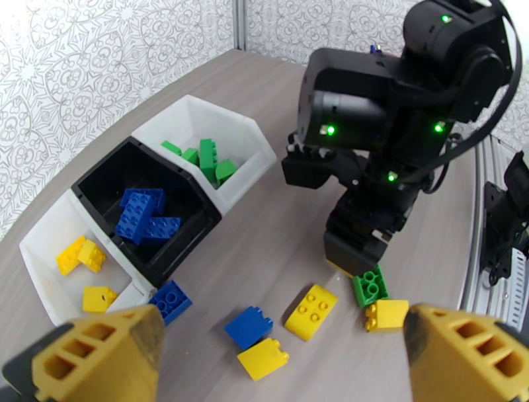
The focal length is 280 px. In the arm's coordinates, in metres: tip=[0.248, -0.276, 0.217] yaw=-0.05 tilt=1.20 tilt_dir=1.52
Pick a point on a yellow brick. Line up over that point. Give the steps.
Yellow brick: pixel (318, 302)
Spot straight below the gripper: (273, 368)
Offset right in the image ~ 0.048 m
Offset up in the image ~ 0.074 m
Image right, in the arm's axes = (cos(yaw), sin(yaw)) = (cos(-0.05), sin(-0.05)) = (0.999, -0.050)
Image up, in the arm's axes = (-sin(yaw), cos(yaw)) = (0.050, 0.999)
Move = offset right * image right + offset up * image up = 0.048 * (0.999, -0.050) + 0.074 * (0.050, 0.999) = (0.052, 0.072) m
Goal = tip + move = (0.248, -0.276) + (0.052, 0.072) = (0.300, -0.204) m
Length of the move = sqrt(0.052**2 + 0.072**2) = 0.089 m
Lined up to begin with (within 0.02 m)? 0.089 >= 0.02, so no
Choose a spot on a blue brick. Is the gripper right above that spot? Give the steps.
Blue brick: pixel (248, 327)
Spot straight below the gripper: (273, 368)
Offset right in the image ~ -0.024 m
Offset up in the image ~ 0.042 m
Image right, in the arm's axes = (cos(yaw), sin(yaw)) = (cos(-0.05), sin(-0.05)) = (0.999, -0.050)
Image up, in the arm's axes = (-sin(yaw), cos(yaw)) = (0.050, 0.999)
Move = offset right * image right + offset up * image up = -0.024 * (0.999, -0.050) + 0.042 * (0.050, 0.999) = (-0.022, 0.043) m
Goal = tip + move = (0.248, -0.276) + (-0.022, 0.043) = (0.226, -0.233) m
Length of the move = sqrt((-0.022)**2 + 0.043**2) = 0.048 m
Lined up (within 0.02 m)? 0.048 >= 0.02, so no
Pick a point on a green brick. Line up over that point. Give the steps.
Green brick: pixel (369, 287)
Spot straight below the gripper: (273, 368)
Offset right in the image ~ 0.110 m
Offset up in the image ~ 0.088 m
Image right, in the arm's axes = (cos(yaw), sin(yaw)) = (cos(-0.05), sin(-0.05)) = (0.999, -0.050)
Image up, in the arm's axes = (-sin(yaw), cos(yaw)) = (0.050, 0.999)
Move = offset right * image right + offset up * image up = 0.110 * (0.999, -0.050) + 0.088 * (0.050, 0.999) = (0.114, 0.082) m
Goal = tip + move = (0.248, -0.276) + (0.114, 0.082) = (0.362, -0.194) m
Length of the move = sqrt(0.114**2 + 0.082**2) = 0.140 m
Lined up to begin with (within 0.02 m)? 0.140 >= 0.02, so no
